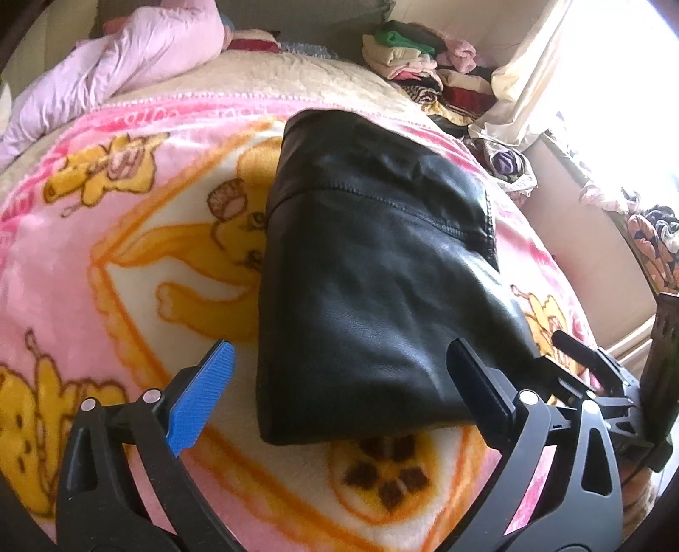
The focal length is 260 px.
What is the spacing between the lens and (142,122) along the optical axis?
0.997ft

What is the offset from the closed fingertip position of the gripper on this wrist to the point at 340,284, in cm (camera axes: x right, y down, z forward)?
(0.1, -2.8, 0.3)

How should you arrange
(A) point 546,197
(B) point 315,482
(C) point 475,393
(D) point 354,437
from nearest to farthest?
1. (C) point 475,393
2. (D) point 354,437
3. (B) point 315,482
4. (A) point 546,197

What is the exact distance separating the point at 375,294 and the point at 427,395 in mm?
59

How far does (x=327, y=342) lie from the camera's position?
11.7 centimetres

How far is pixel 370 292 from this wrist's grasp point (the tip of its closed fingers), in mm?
29

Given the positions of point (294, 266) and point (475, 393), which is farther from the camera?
point (294, 266)

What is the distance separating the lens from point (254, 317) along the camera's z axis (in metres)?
0.195

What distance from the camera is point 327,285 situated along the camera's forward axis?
132 mm

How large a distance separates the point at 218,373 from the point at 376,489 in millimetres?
140

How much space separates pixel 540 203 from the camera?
1.281 metres

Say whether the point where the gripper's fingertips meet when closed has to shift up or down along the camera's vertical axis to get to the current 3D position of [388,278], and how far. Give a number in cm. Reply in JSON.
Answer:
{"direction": "up", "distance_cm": 3.0}

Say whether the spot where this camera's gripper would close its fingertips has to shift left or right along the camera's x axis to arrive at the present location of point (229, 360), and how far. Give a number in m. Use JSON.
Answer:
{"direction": "left", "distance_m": 0.048}

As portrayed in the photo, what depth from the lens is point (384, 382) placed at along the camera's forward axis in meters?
0.112

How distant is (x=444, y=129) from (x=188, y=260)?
164.8 centimetres

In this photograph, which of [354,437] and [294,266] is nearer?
[354,437]

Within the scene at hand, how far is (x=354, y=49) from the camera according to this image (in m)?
1.322

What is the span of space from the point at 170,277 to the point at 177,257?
0.021 m

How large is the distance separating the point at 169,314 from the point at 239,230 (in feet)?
0.350

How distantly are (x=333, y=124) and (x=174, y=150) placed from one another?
0.761 feet

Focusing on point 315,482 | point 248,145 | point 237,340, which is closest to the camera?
point 315,482

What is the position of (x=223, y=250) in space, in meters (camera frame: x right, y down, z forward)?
(-0.106, -0.018, 0.222)

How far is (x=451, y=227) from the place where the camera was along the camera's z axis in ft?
0.657

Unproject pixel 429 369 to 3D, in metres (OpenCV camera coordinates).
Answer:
(0.046, 0.050, 0.120)

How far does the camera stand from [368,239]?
15.2 cm

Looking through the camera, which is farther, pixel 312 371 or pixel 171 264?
pixel 171 264

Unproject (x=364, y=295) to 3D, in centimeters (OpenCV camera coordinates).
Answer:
(1.3, 1.3, 13.3)
